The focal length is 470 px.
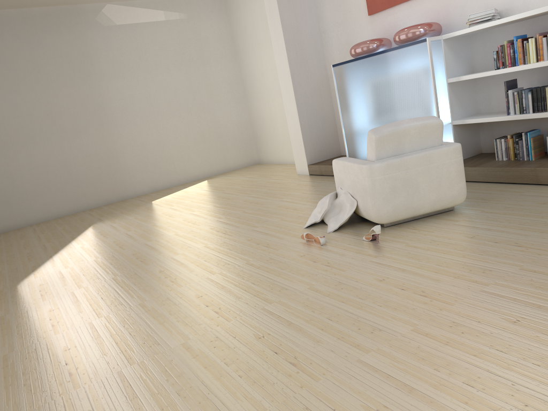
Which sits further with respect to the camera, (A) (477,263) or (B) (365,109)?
(B) (365,109)

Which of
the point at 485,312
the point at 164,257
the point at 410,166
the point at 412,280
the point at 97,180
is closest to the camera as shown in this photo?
the point at 485,312

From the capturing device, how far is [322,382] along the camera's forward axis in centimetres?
207

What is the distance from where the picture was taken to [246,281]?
3.47 meters

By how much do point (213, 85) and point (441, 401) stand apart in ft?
29.1

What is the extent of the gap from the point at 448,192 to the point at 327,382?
2.48 meters

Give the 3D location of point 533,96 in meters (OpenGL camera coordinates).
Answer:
(2.48, 1.04, -4.53)

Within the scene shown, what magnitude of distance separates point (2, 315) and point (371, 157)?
3295 millimetres

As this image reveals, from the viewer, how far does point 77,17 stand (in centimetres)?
845

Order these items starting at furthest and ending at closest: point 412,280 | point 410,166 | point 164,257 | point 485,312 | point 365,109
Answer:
point 365,109
point 164,257
point 410,166
point 412,280
point 485,312

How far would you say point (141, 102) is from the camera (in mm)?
9134

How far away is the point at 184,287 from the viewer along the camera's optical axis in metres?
3.61

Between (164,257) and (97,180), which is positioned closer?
(164,257)

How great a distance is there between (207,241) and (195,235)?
40 centimetres

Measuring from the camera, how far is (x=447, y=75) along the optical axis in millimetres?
5218

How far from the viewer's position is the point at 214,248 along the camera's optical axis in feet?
14.9

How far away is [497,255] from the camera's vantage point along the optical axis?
3.03 metres

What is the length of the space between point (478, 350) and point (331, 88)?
611cm

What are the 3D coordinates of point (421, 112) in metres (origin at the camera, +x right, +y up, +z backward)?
(1.67, 1.05, -5.36)

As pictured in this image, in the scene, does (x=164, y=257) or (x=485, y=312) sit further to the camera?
(x=164, y=257)

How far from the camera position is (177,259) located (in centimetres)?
440

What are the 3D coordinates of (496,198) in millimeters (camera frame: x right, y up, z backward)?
(1996, 60, -4249)

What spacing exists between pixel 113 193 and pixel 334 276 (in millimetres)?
6768
